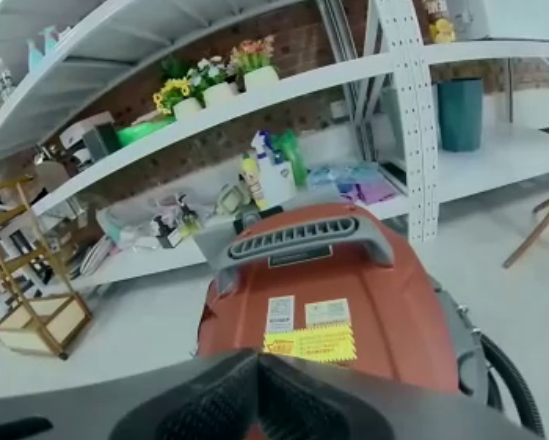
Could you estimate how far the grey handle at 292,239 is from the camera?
About 17.8 centimetres.
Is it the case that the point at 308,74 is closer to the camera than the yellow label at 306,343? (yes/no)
No.
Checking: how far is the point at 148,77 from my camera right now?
Depth: 112.9 centimetres.
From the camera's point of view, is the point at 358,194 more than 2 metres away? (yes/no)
No.
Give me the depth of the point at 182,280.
I'd estimate 104.5 centimetres.
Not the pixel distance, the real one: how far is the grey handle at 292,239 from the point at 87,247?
139.0 centimetres
